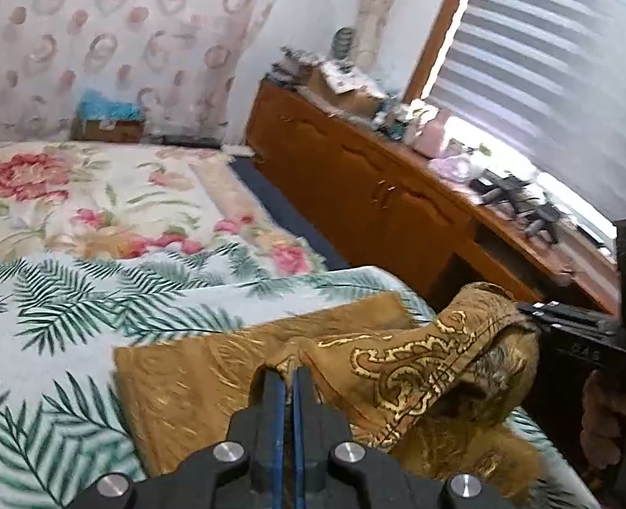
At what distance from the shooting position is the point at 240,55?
182.3 cm

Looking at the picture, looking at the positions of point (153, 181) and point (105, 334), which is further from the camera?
point (153, 181)

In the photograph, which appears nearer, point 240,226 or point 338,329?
point 338,329

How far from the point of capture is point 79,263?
63.6 cm

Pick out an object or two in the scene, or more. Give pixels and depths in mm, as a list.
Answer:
- golden-brown brocade cloth [416, 363]: 138 mm
- floral blanket [50, 198]: 794 mm
- wooden cabinet [355, 180]: 1592 mm

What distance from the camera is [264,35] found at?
185.0 centimetres

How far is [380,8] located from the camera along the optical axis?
1738 mm

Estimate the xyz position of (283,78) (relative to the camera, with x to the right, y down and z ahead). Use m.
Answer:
(-0.152, -0.984, 1.931)

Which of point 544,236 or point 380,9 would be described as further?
point 380,9

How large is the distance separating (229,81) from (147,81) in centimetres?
46.0

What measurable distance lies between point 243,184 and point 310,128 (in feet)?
2.20

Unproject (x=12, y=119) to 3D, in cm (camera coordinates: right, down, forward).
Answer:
(-141.5, -68.4, 128.1)

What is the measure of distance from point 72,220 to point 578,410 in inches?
49.78

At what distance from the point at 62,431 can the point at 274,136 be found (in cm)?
197.2

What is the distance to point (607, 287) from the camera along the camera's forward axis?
1147 millimetres

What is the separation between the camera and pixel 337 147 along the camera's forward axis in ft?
5.43

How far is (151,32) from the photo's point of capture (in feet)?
4.89

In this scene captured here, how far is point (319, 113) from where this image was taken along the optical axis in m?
1.72
